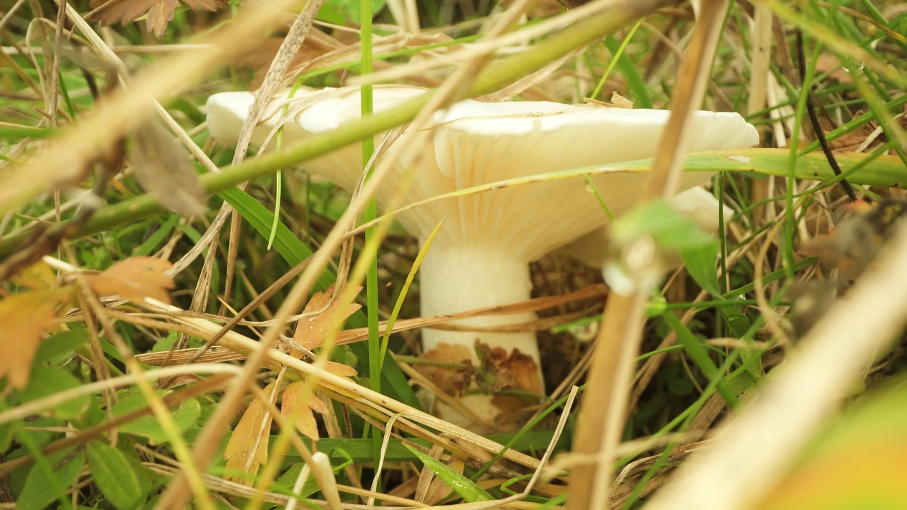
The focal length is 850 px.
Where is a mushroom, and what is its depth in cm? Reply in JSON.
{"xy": [503, 212], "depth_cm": 14.4}
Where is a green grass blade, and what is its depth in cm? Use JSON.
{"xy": [453, 478], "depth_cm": 11.0}
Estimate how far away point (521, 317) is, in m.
0.157
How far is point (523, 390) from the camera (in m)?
0.149
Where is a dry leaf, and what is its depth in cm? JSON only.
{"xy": [249, 442], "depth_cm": 10.4}
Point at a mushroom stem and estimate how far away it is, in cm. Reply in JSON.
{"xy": [473, 292], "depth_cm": 15.3}
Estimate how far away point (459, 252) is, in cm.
15.3
